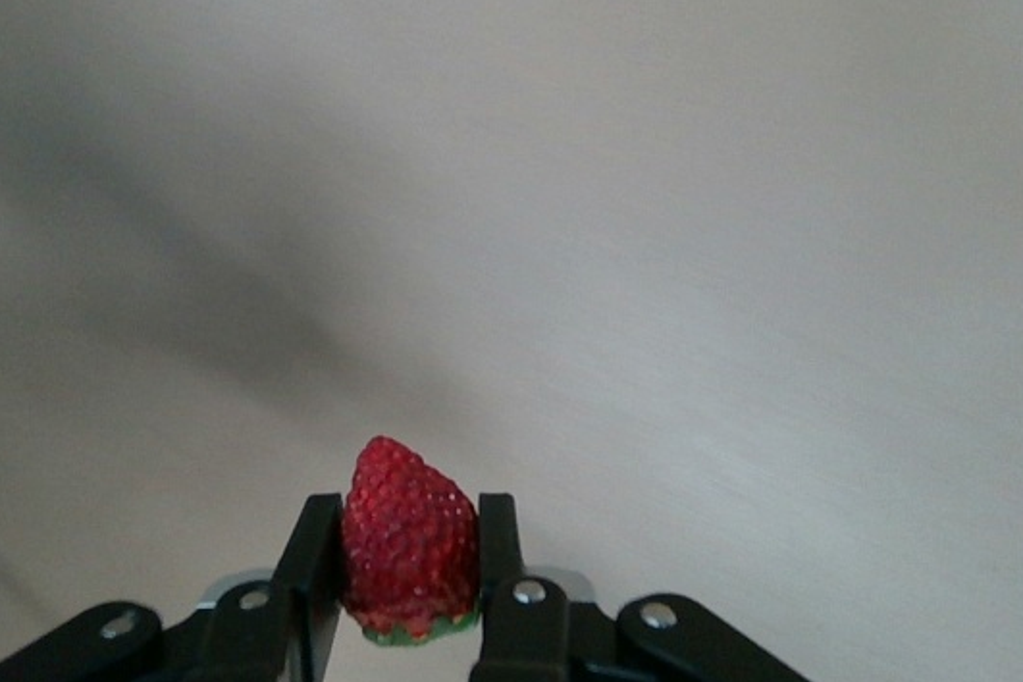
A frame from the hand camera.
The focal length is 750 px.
To grasp the strawberry located at (409, 553), what opening width is needed, in inches?
about 1.0 inches
What is the distance between the camera and the strawberry located at (409, 553), in inches?
about 5.2 inches
